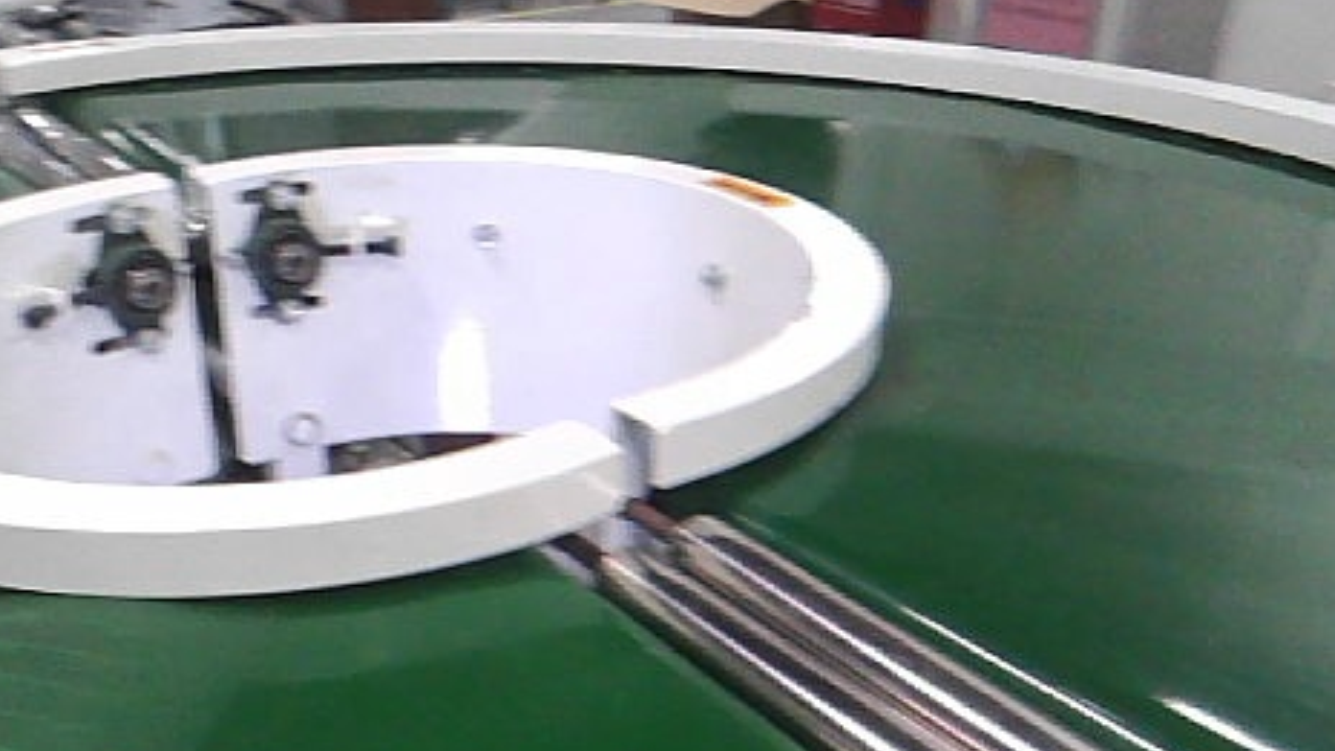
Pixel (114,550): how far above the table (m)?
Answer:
It's 0.028 metres up.
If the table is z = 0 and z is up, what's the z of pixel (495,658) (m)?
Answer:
It's 0.000 metres up.
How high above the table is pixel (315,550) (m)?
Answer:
It's 0.025 metres up.
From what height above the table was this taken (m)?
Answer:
The camera is at 0.316 metres.
